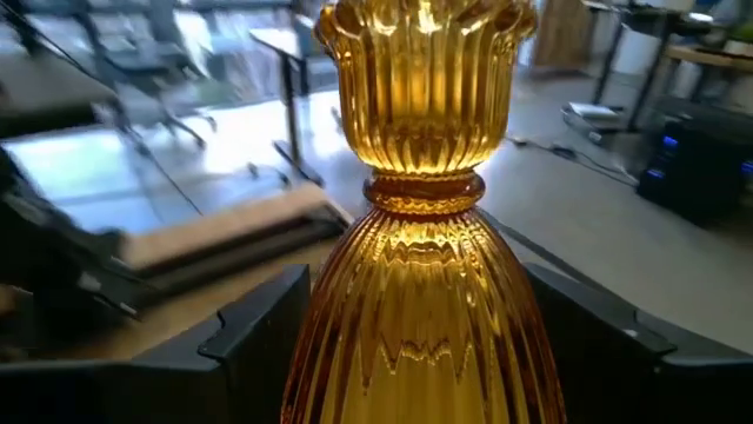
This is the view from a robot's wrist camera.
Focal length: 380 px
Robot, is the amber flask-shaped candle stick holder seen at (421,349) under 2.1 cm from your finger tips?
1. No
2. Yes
1

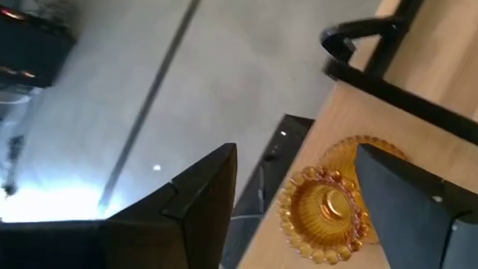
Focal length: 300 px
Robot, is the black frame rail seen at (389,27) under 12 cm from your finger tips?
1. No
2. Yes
1

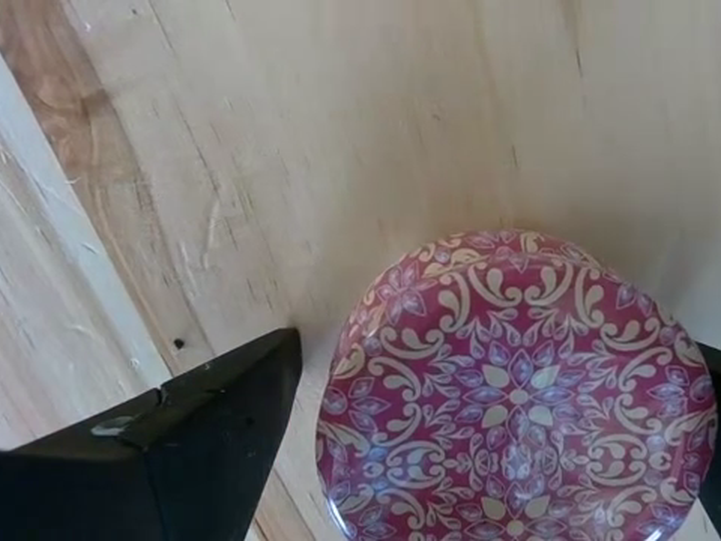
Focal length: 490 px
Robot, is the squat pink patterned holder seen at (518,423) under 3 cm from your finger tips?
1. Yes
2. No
2

